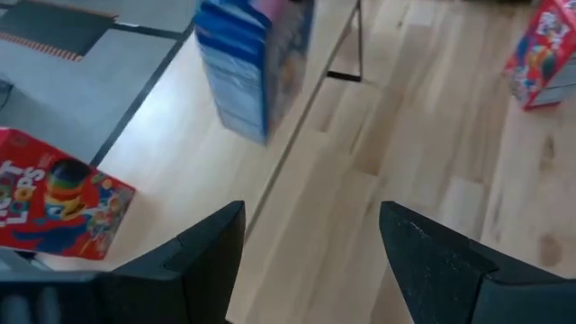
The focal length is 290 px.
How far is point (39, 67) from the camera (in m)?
2.272
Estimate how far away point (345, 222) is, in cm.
37.9
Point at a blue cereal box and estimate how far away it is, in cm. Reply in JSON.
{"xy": [253, 31], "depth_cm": 14.0}
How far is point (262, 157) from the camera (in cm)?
27.6
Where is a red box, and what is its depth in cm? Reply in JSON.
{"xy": [65, 202], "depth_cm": 22.6}
